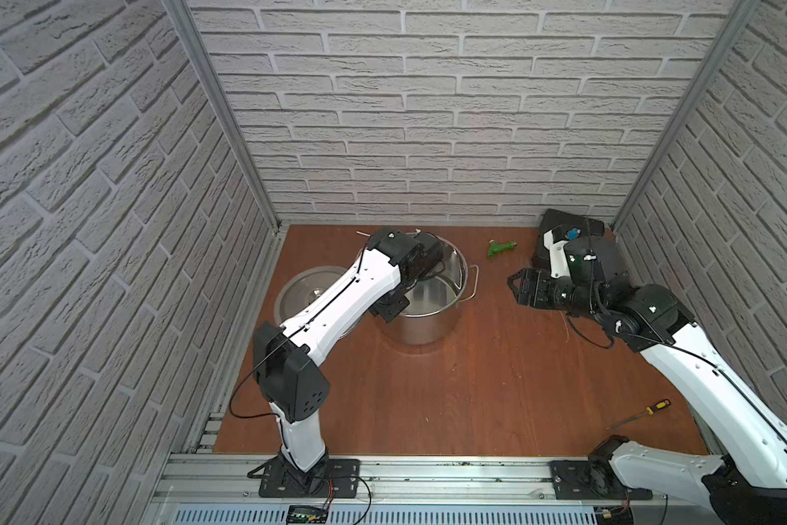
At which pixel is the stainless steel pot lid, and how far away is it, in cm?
(301, 291), 103.4 cm
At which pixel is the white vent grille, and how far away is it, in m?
(265, 517), 0.713 m
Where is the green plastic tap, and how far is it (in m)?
(494, 247), 1.155 m
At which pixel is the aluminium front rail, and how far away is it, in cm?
(403, 482), 77.0 cm
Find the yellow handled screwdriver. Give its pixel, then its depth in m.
(648, 412), 0.845 m
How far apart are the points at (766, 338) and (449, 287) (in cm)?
71.2
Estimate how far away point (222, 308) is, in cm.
97.5
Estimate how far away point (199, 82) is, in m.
0.862
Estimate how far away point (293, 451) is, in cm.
59.6
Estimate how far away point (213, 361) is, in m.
0.939
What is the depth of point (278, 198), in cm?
118.7
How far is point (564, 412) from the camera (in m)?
0.848
